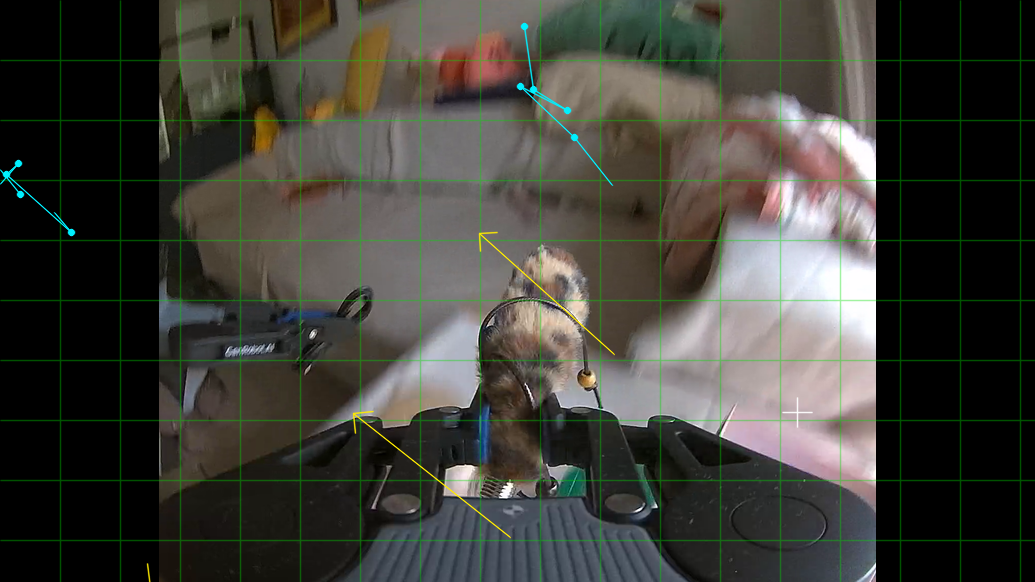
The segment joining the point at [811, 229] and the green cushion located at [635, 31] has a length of 62 cm.
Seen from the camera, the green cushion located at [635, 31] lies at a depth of 68 cm.
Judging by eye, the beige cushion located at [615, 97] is 76 cm from the camera.
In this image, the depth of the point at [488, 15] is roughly 105 cm.
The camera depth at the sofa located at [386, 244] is 89 cm.
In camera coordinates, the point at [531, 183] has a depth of 104 cm.
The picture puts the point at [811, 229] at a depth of 35 cm.
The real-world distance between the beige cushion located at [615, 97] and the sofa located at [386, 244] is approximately 64 cm.
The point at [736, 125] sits 47 cm from the camera.
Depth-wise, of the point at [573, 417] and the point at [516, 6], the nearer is the point at [573, 417].
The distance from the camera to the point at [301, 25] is 145 cm.
